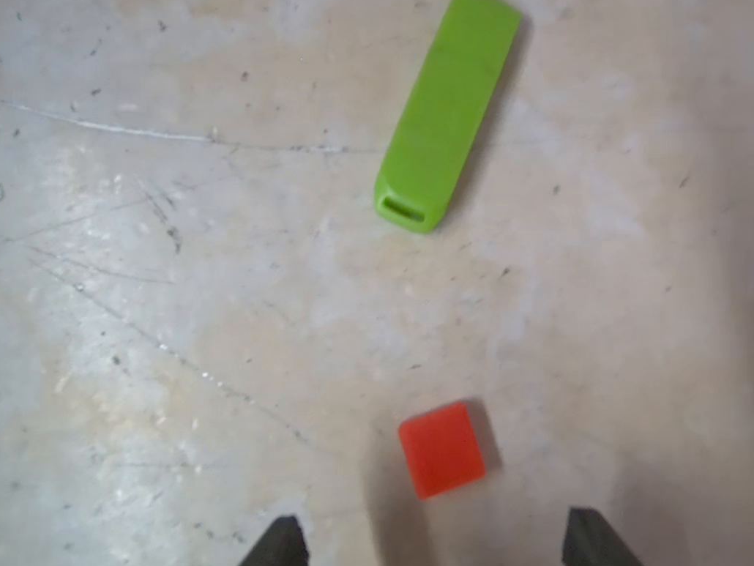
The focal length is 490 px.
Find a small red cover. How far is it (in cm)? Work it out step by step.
Position in the image: (438, 436)
Endpoints: (407, 461), (476, 439)
Size in the image = sqrt((476 - 407)**2 + (461 - 439)**2) = 72 px
True size ~ 1.7 cm
Distance from the camera = focal length * true size / size in the image = 490 * 1.7 / 72 = 11.6 cm
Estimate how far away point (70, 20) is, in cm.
12.7
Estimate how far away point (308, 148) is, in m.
0.127
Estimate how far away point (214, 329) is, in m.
0.123
